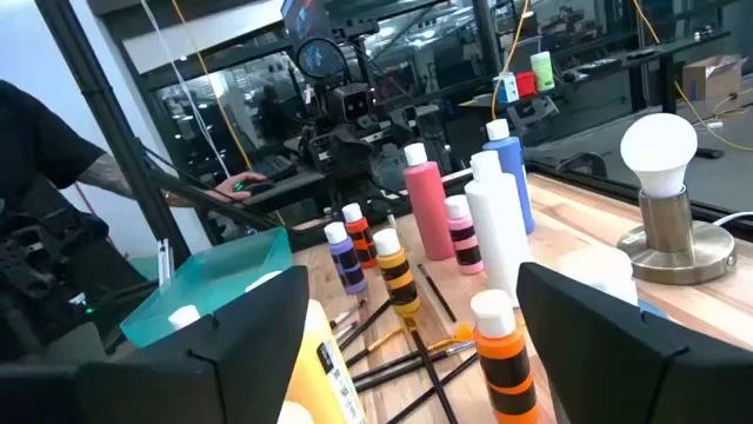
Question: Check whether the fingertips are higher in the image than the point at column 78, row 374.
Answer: Yep.

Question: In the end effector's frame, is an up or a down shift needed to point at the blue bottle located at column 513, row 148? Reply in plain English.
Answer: To aim directly at the blue bottle located at column 513, row 148, the end effector must shift, in its own frame, down.

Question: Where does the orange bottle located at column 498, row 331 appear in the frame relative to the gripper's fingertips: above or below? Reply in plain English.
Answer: In the frame, the orange bottle located at column 498, row 331 is below the gripper's fingertips.

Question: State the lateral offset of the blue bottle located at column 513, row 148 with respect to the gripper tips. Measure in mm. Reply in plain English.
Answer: The arm's lateral step to align the jaws with the blue bottle located at column 513, row 148 is 160 mm to the right.

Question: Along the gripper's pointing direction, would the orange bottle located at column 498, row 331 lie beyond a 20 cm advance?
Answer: nope

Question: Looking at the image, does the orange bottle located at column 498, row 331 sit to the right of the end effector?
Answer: yep

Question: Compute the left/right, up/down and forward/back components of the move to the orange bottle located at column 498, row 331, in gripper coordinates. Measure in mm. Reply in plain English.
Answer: In gripper coordinates, the offset from the fingertips to the orange bottle located at column 498, row 331 is 63 mm to the right, 104 mm down and 109 mm forward.

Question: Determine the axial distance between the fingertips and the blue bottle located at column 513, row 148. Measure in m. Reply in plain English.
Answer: Only counting the approach direction, the blue bottle located at column 513, row 148 is forward of the fingertip plane by 0.410 m.

